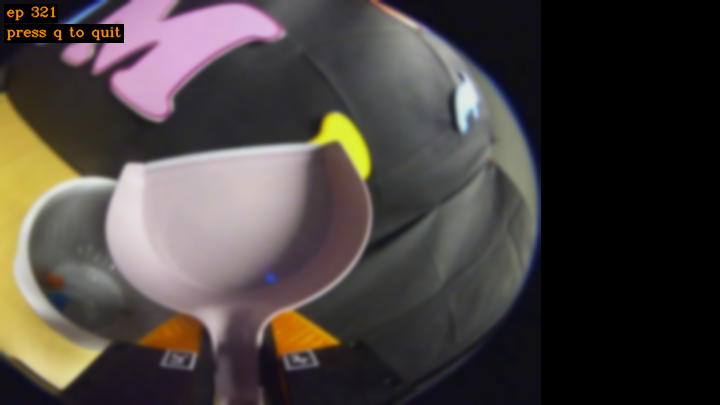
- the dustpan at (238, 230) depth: 16 cm.
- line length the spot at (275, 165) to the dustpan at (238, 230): 7 cm.
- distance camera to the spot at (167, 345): 6 cm.
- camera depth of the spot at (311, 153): 17 cm.
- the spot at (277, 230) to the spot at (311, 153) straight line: 8 cm.
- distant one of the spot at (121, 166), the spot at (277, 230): The spot at (121, 166).
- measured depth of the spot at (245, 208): 16 cm.
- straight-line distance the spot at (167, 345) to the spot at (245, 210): 12 cm.
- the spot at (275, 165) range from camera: 17 cm.
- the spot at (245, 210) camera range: 16 cm.
